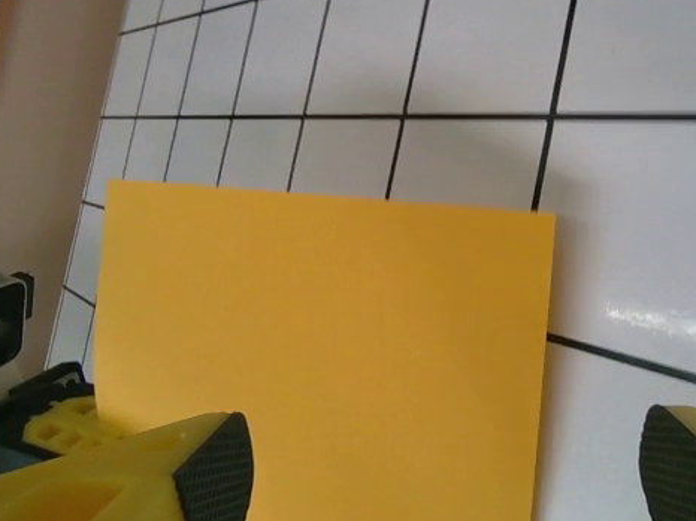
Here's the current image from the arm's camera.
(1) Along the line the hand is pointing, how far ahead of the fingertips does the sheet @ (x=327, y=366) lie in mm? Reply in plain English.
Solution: Around 120 mm to go.
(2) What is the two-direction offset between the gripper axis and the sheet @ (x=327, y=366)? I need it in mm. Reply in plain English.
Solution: It's 45 mm to the left and 86 mm down in the gripper's frame.
